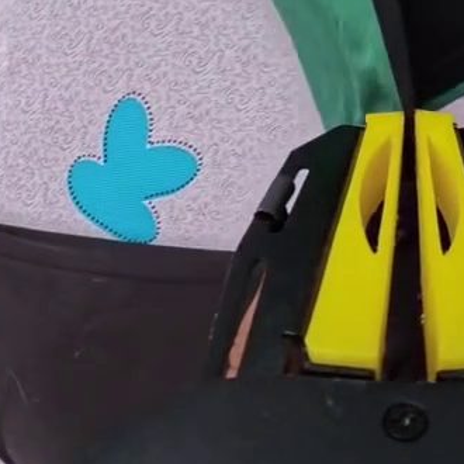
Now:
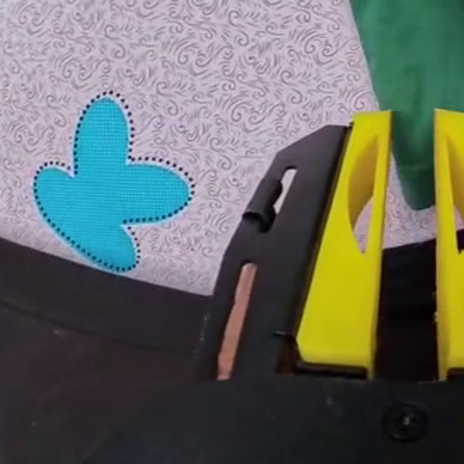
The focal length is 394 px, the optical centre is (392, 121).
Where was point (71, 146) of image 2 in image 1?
[101, 140]
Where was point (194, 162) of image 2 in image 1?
[201, 139]
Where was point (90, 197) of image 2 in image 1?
[117, 180]
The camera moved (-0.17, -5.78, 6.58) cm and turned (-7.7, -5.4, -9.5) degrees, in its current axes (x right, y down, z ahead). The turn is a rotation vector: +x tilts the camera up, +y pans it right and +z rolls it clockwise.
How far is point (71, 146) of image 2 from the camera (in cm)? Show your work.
In image 1: (101, 140)
Lens distortion: too large to triangulate
Estimated depth ≈ 15.4 cm
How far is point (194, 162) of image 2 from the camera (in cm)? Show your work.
In image 1: (201, 139)
Lens distortion: too large to triangulate
Estimated depth ≈ 17.4 cm
